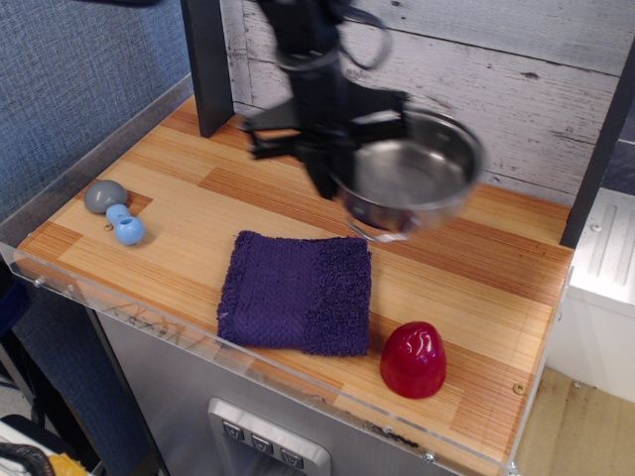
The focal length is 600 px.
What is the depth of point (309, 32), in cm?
31.4
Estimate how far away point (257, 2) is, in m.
0.317
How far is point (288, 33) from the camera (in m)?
0.319
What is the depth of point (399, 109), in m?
0.365
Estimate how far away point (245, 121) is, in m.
0.376
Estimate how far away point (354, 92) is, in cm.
37.3
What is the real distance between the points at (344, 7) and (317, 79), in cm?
4.1
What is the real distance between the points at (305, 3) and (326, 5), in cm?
1.1
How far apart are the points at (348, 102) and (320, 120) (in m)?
0.022
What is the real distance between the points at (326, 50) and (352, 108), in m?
0.048
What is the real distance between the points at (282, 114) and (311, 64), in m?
0.057
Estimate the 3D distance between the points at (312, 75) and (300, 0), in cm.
4.6
